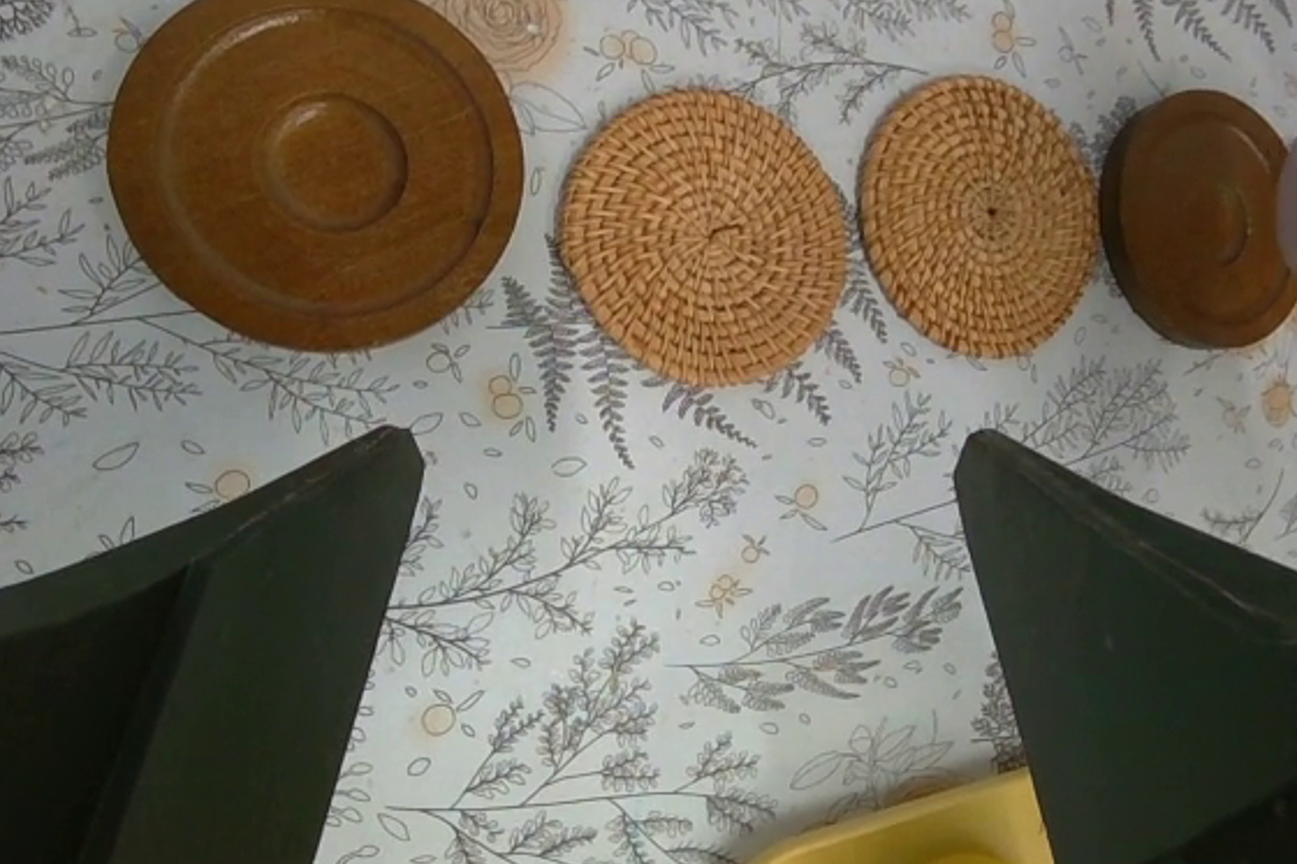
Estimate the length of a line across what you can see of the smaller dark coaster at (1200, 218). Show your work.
True size ≈ 10.6 cm
Edges: (1182, 94), (1213, 349)
Size in pixels = √((1213 - 1182)² + (349 - 94)²) = 257 px
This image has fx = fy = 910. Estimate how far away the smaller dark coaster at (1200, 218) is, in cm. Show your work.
Distance = focal length · true size / size in pixels = 910 · 10.6 / 257 = 37.5 cm
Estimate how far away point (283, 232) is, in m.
0.250
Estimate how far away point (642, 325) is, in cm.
28.7
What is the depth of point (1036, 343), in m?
0.341
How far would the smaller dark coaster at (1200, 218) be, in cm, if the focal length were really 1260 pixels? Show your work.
Distance = focal length · true size / size in pixels = 1260 · 10.6 / 257 = 52.0 cm
